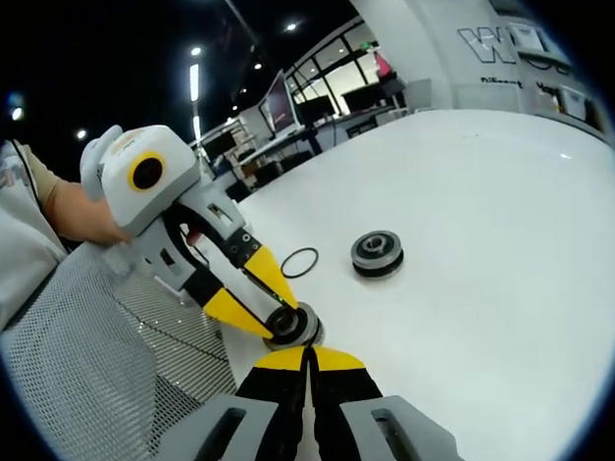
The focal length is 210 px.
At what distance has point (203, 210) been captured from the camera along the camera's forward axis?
0.451ft

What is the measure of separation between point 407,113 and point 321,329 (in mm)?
2611

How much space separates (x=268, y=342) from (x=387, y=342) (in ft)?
0.263

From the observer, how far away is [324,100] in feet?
7.916

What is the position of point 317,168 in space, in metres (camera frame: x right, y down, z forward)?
(0.026, -0.166, 0.535)

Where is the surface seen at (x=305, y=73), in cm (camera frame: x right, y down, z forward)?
(-5.0, -340.5, 353.0)

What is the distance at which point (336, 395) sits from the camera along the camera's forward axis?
2.29 inches

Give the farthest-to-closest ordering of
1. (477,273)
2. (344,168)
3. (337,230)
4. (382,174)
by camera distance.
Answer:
(344,168) → (382,174) → (337,230) → (477,273)

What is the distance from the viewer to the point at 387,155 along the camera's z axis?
0.399 m

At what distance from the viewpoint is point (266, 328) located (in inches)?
5.09

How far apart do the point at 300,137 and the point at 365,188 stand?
55.3 centimetres

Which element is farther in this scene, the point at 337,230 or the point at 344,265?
the point at 337,230

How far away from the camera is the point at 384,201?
0.248 metres

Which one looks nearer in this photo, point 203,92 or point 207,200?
point 207,200

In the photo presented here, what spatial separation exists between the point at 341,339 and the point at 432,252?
0.332 feet

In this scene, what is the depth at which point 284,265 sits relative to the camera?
22.5cm

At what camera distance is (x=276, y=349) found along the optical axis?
0.121m
